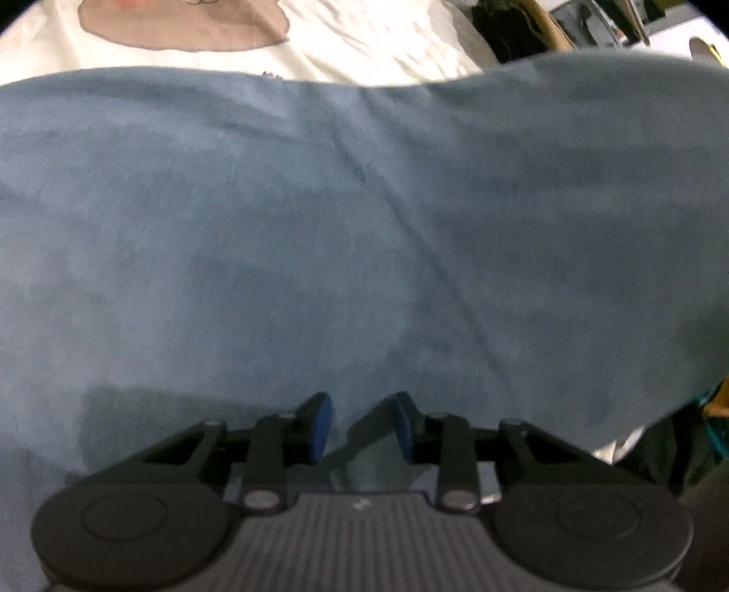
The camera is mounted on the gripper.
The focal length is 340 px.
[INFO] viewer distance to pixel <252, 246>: 6.7 inches
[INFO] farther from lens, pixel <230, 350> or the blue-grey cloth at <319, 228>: the blue-grey cloth at <319, 228>
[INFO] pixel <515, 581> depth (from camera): 1.4 inches
